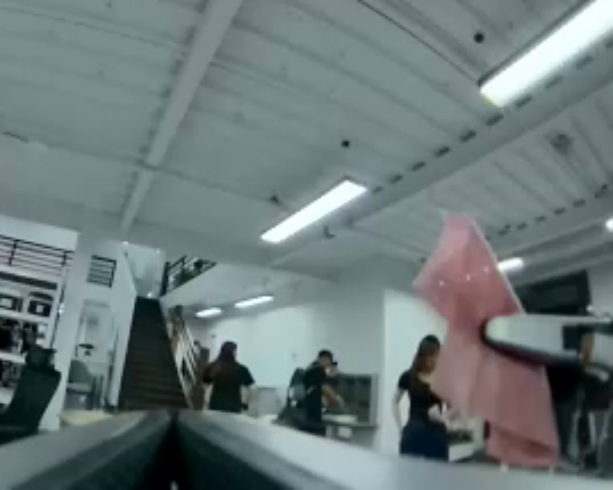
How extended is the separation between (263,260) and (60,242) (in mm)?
3291

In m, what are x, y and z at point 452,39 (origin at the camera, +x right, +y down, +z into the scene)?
(0.897, -1.124, 1.884)

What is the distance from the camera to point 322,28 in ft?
5.791

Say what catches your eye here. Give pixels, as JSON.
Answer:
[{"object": "cloth", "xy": [477, 343]}]

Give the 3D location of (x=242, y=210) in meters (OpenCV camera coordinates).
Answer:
(-0.679, -0.378, 3.757)

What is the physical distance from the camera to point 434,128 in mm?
2631

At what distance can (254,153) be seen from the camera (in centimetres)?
282.1

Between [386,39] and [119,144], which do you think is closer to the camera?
[386,39]

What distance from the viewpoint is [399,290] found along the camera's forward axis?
202.47 inches

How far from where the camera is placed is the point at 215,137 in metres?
2.572

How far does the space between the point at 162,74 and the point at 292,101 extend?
2.893ft

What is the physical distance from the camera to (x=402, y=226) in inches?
169.09

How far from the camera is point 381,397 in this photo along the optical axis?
14.602 ft

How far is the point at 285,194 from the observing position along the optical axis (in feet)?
11.528

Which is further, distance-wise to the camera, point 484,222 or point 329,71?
point 484,222

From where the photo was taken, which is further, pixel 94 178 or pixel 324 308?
pixel 324 308

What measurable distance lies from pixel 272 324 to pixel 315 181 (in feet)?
10.453

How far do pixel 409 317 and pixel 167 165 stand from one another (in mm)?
3908
